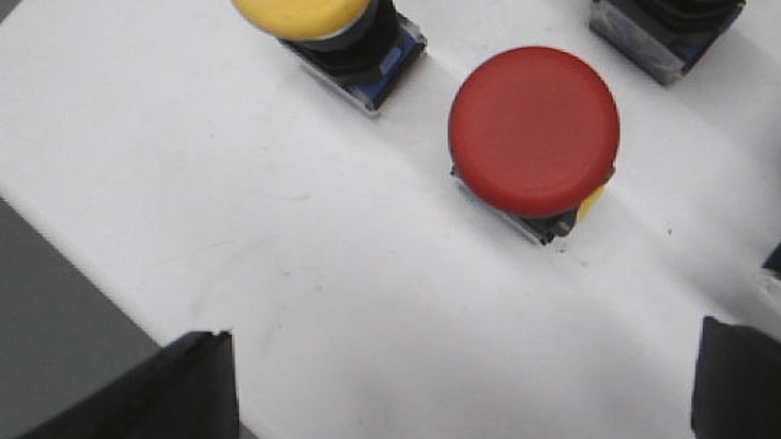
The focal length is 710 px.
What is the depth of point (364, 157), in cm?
23.3
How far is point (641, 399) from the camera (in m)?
0.218
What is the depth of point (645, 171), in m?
0.227
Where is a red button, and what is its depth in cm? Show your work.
Position in the image: (532, 126)
Edge pixels: (533, 47), (533, 216)
Apparent size = 216 - 47 = 169 px
Real size ≈ 3.8 cm
Depth = focal length · real size / apparent size = 710 · 3.8 / 169 = 16.0 cm
